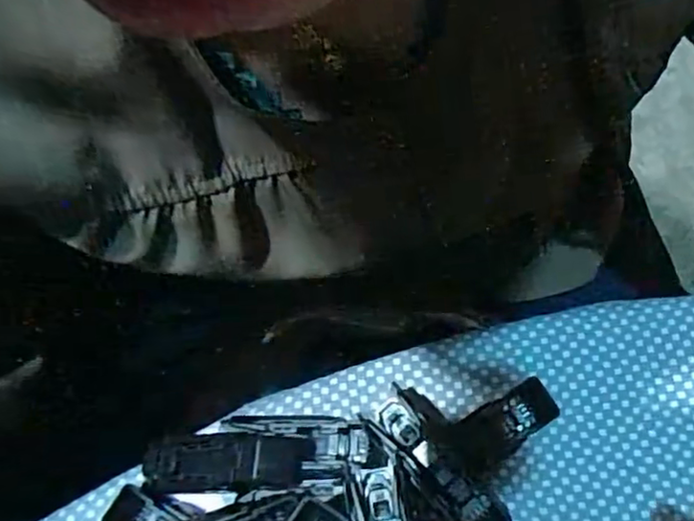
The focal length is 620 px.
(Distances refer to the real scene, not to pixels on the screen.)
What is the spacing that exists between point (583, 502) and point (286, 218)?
0.602 feet

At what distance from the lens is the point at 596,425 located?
0.777 ft

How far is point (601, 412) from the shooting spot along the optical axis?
0.780 feet

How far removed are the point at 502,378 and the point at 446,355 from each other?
25 mm

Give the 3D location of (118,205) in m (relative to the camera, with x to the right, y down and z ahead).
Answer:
(-0.085, -0.020, 0.266)

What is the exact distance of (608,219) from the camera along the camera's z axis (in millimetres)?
466

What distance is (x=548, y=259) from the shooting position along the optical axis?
0.49 metres

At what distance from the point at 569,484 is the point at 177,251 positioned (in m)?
0.19

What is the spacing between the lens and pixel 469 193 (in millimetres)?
503

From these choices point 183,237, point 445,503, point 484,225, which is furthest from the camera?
point 484,225

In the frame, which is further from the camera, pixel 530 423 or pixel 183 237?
pixel 183 237

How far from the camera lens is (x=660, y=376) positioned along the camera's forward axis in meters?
0.24

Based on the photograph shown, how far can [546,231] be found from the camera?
48.8 centimetres

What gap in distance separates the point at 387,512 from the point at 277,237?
0.14m

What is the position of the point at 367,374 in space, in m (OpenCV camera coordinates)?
(0.010, 0.048, 0.263)

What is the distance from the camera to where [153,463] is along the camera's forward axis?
262mm

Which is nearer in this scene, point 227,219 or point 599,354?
point 599,354

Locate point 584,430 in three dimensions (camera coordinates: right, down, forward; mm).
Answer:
(97, 69, 237)

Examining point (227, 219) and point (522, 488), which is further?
point (227, 219)

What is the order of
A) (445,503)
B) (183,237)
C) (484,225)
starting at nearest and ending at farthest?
(445,503)
(183,237)
(484,225)

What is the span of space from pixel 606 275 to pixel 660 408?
25.0 cm

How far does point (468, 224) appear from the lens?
0.50 m

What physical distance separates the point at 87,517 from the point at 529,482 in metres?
0.18
